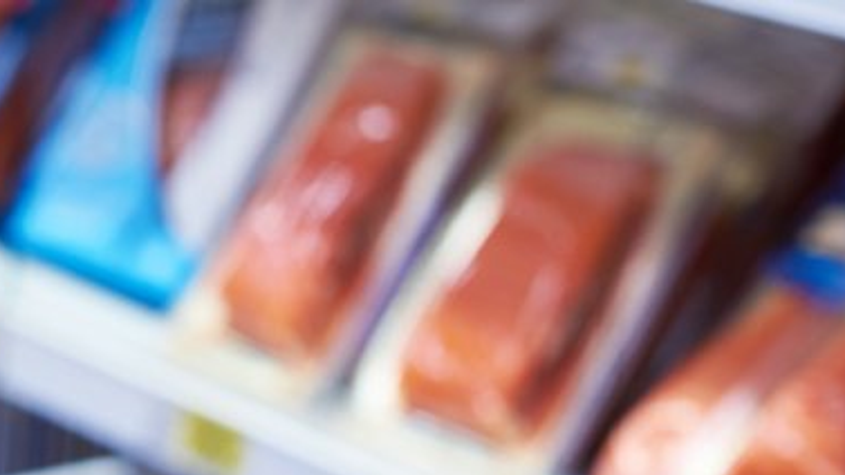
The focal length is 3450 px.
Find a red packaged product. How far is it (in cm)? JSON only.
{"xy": [328, 205], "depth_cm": 180.4}
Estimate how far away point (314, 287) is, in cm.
176.8
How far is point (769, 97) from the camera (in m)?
1.74
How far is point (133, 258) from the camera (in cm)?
185.4
